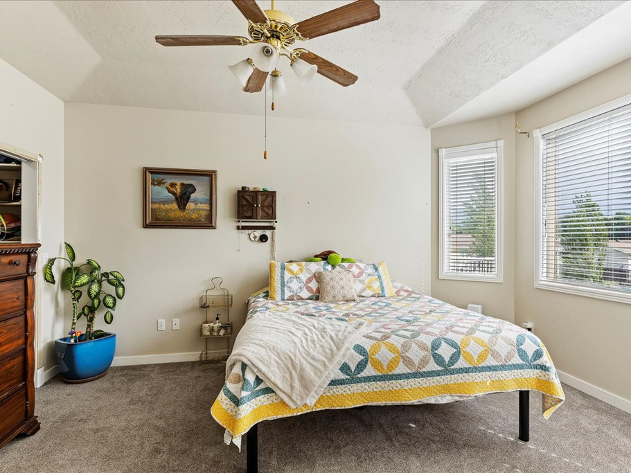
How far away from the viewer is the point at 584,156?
2771 mm

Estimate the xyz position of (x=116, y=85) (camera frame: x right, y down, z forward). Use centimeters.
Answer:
(-189, -143, 314)

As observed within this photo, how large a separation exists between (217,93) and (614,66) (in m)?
3.43

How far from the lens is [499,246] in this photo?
3.53 metres

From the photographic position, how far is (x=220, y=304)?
3.53m

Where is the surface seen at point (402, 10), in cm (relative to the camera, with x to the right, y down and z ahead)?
(60, -156, 222)

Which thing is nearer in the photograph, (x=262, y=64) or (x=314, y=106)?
(x=262, y=64)

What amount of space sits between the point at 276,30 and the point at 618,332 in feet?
10.5

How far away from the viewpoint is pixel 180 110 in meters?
3.54

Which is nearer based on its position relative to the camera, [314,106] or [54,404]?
[54,404]

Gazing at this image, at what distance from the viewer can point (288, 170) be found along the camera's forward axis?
3718 mm

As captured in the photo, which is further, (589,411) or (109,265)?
(109,265)

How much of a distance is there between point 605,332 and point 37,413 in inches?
174

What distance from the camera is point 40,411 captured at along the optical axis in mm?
2494

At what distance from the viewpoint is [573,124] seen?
2829 millimetres

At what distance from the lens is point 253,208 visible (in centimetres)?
350

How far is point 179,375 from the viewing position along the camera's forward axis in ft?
10.2

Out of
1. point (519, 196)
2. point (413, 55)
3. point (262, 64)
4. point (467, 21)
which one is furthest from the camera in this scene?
point (519, 196)

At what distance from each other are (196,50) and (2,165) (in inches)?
71.6

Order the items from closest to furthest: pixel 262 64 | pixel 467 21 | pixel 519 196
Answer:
pixel 262 64 → pixel 467 21 → pixel 519 196

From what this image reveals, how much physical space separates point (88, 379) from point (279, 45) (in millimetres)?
3226

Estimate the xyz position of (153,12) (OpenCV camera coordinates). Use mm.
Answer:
(-1117, -1545, 2277)

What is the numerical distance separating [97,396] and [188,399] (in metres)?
0.77
